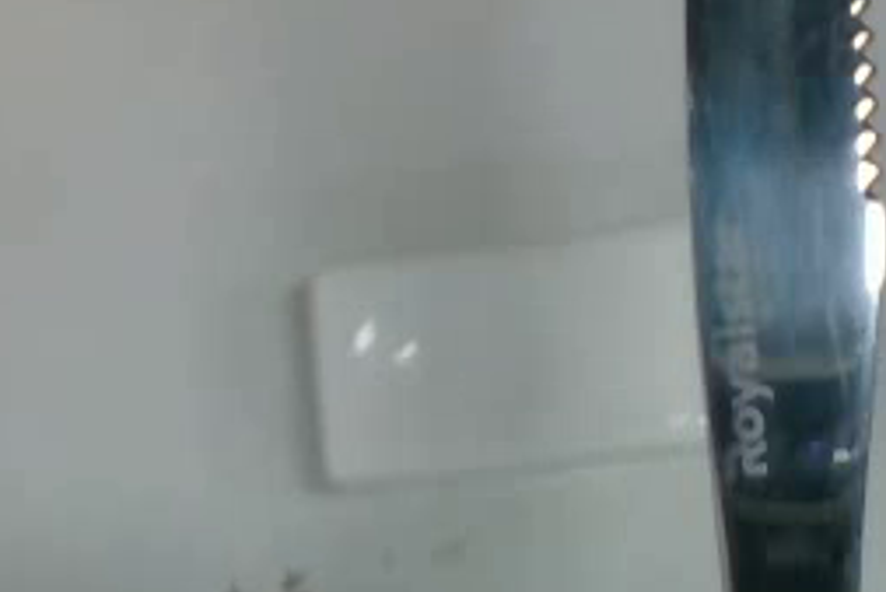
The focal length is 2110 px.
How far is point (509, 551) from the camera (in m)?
0.307
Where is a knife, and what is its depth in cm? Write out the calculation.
Pixel: (789, 222)
Edge pixels: (694, 261), (883, 253)
Apparent size = √((883 - 694)² + (261 - 253)²) = 189 px
Actual size ≈ 1.6 cm
Distance = focal length · actual size / apparent size = 2110 · 1.6 / 189 = 17.9 cm
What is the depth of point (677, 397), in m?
0.288
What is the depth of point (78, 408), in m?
0.316
